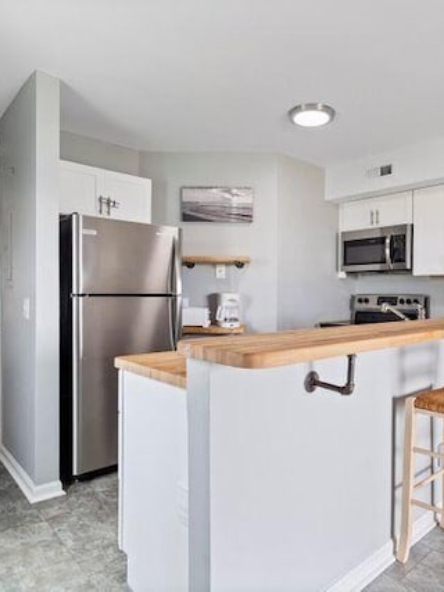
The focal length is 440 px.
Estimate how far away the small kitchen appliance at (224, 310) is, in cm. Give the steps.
Opposite edges: (224, 292), (224, 328)
Physical size ≈ 30.2 cm
Apparent size = 328 - 292 = 36 px
Distance = focal length * physical size / apparent size = 440 * 30.2 / 36 = 369.1 cm
